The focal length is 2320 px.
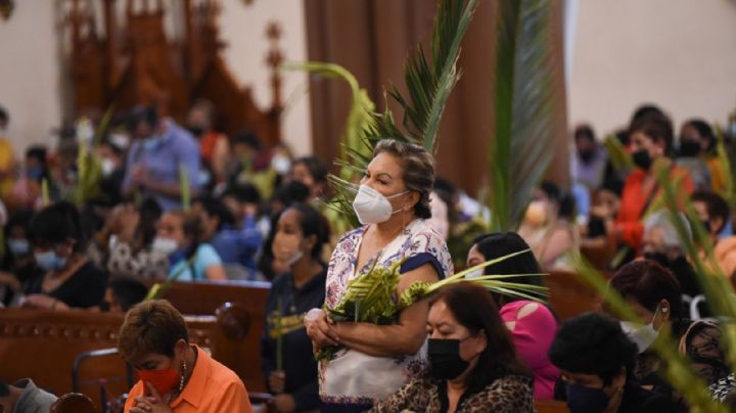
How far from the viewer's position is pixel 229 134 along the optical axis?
93.3 feet

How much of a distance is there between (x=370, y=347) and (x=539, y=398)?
77cm

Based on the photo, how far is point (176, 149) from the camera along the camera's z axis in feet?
61.5

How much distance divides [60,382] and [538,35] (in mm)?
2849

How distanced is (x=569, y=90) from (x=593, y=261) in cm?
1078

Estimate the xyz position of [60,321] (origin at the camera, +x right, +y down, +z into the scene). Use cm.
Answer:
(-143, 54, 1080)

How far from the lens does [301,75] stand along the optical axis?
91.4 ft

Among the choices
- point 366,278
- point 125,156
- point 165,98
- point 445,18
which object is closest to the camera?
point 366,278

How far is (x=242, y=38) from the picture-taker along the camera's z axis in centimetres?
2885

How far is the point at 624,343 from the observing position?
6.62 metres

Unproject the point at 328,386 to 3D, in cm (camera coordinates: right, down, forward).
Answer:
(-13, 61, 778)

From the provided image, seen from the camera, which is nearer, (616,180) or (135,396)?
(135,396)

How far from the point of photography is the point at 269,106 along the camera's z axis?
28.5m

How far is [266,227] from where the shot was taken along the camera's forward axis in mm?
16492

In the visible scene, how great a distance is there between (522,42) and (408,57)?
1862 mm

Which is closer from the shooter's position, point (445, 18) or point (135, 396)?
point (135, 396)

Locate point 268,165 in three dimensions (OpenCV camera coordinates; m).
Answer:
(-1.00, -0.42, 23.28)

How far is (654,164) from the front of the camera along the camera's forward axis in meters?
12.2

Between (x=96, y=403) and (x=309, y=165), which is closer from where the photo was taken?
(x=96, y=403)

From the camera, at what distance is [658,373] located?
768 cm

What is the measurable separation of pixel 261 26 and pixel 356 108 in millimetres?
16767

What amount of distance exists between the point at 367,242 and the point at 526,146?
362cm

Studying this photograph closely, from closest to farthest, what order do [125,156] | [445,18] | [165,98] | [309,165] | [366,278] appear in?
[366,278] → [445,18] → [309,165] → [125,156] → [165,98]
